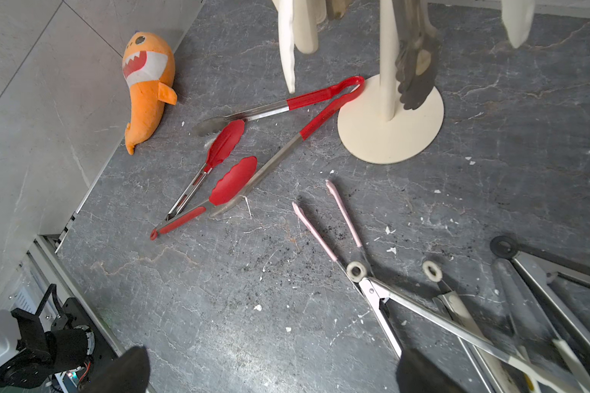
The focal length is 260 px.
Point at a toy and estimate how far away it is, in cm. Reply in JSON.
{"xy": [148, 61], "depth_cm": 49.5}
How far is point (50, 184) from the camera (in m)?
0.590
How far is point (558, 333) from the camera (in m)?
0.252
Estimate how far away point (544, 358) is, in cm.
25.3
